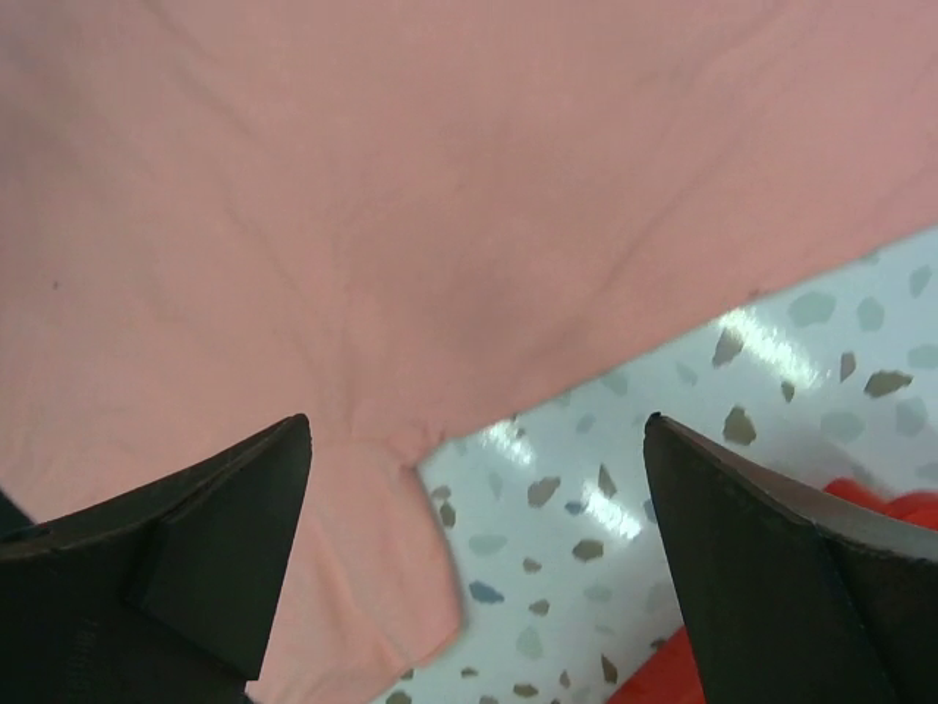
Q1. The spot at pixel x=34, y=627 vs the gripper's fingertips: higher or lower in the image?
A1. The spot at pixel x=34, y=627 is lower in the image.

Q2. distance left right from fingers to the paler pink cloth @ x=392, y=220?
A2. 42 millimetres to the left, more or less.

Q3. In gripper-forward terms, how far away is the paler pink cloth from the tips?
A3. Close to 153 millimetres.

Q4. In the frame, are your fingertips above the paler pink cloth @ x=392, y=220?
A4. No.

